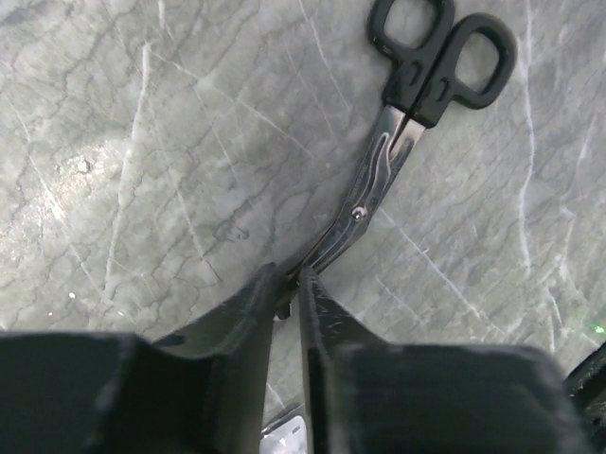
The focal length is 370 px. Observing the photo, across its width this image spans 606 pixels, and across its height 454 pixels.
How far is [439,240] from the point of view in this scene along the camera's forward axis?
0.17 meters

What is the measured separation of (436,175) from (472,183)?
0.064 ft

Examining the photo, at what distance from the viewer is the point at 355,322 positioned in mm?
89

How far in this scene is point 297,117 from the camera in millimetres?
141

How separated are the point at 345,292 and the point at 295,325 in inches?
1.03

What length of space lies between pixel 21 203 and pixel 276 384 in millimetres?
123

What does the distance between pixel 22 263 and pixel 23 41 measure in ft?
0.24

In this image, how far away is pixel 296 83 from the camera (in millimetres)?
138

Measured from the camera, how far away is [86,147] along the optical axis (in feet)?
0.41

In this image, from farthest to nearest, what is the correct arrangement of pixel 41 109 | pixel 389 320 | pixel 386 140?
1. pixel 389 320
2. pixel 386 140
3. pixel 41 109

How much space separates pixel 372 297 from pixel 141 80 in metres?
0.13

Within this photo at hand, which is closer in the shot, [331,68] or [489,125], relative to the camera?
[331,68]

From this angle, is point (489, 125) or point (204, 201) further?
point (489, 125)

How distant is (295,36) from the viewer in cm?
13.3

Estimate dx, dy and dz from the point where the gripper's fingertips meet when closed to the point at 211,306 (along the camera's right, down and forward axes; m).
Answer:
(-0.031, 0.014, 0.002)

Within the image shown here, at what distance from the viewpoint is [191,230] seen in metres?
0.14

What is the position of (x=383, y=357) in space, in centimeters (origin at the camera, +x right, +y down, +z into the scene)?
(0.7, 1.1, 3.3)

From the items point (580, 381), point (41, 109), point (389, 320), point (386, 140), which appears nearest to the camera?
point (41, 109)

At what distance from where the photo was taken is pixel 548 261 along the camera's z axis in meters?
0.19

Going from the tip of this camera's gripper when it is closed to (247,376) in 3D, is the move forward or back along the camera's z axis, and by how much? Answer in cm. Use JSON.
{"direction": "back", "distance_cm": 6.8}

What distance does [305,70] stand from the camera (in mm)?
137

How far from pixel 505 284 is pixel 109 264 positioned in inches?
7.15

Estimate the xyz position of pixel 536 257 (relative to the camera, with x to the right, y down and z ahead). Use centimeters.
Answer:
(11.9, 1.4, 18.7)

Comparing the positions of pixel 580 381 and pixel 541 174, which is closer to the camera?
pixel 541 174

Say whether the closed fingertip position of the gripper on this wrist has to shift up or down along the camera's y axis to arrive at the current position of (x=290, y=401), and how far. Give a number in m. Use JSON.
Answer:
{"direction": "down", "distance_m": 0.062}

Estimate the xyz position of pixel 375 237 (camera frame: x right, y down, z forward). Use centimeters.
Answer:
(3.2, 0.4, 16.1)

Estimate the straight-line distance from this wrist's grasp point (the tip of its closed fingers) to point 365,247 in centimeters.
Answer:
3.7
